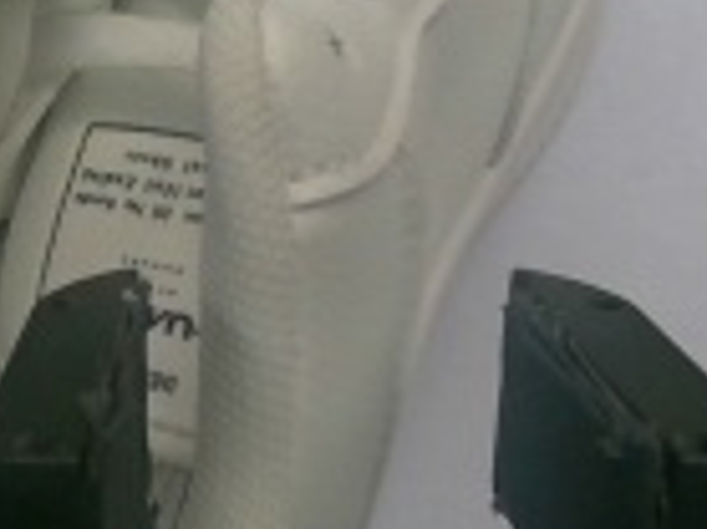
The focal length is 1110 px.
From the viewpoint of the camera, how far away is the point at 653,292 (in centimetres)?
21.0

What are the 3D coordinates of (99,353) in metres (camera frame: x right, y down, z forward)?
(-0.020, 0.007, 0.087)

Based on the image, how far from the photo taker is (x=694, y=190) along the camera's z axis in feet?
0.72

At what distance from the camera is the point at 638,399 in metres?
0.08

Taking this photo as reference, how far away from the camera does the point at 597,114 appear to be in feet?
0.75

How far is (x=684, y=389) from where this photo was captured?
8.4cm

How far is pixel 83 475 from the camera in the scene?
7.2 centimetres

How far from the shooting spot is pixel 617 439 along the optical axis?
8.1 centimetres

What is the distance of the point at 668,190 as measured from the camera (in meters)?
0.22

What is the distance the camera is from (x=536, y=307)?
0.10 m
